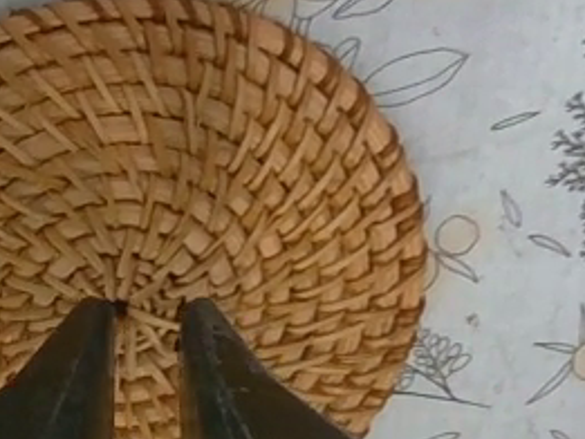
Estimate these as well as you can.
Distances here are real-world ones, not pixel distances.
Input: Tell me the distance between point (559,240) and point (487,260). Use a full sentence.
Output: The direct distance between point (559,240) and point (487,260) works out to 1.5 cm.
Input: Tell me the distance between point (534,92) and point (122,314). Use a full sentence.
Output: The direct distance between point (534,92) and point (122,314) works out to 8.4 cm.
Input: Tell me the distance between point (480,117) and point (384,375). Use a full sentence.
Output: The direct distance between point (480,117) and point (384,375) works out to 5.0 cm.
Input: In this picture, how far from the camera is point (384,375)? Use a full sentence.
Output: The camera sees point (384,375) at a depth of 18.5 cm.
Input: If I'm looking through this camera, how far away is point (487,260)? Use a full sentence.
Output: From where the picture was taken, point (487,260) is about 19.0 cm away.
